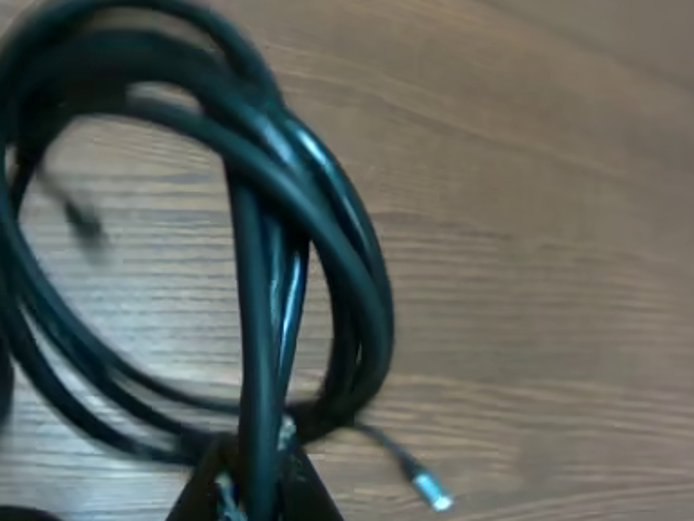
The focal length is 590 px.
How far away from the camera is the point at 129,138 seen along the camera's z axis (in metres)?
0.341

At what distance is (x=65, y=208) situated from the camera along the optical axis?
0.305 m

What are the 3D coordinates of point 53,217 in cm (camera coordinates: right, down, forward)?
(-15.9, -2.3, 30.0)

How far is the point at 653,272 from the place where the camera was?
58.4 centimetres

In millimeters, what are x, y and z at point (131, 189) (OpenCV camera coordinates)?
(-126, -42, 331)

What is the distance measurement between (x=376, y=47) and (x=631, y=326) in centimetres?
32.1

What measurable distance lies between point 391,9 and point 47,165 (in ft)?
1.105

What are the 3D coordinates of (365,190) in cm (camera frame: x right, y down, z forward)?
(1.2, -5.0, 42.9)

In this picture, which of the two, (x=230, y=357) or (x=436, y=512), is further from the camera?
(x=436, y=512)

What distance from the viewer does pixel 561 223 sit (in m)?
0.537

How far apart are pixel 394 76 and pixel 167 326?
291 mm

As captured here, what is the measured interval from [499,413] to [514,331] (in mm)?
66

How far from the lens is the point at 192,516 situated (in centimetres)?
6.6

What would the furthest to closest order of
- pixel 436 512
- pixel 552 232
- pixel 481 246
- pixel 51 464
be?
pixel 552 232 > pixel 481 246 > pixel 436 512 > pixel 51 464

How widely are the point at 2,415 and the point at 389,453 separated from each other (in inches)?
8.61

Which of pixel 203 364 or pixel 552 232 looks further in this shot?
pixel 552 232

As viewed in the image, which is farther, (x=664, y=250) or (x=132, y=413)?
(x=664, y=250)

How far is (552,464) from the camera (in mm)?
430

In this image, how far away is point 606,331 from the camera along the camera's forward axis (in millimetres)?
516

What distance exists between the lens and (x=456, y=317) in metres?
0.432

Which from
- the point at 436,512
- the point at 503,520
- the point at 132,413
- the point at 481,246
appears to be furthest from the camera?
the point at 481,246

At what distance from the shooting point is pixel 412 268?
42.6 centimetres

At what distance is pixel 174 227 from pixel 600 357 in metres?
0.358
